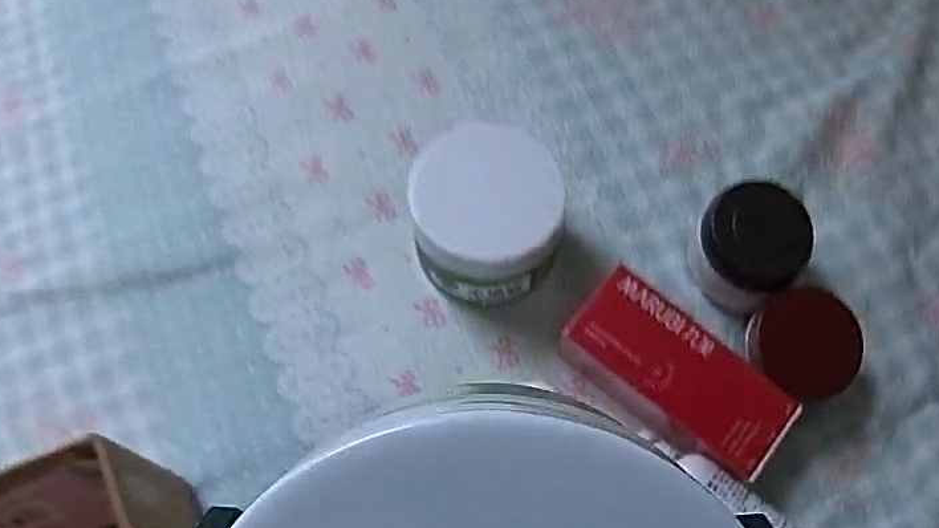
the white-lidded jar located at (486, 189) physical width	65 mm.
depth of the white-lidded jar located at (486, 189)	350 mm.
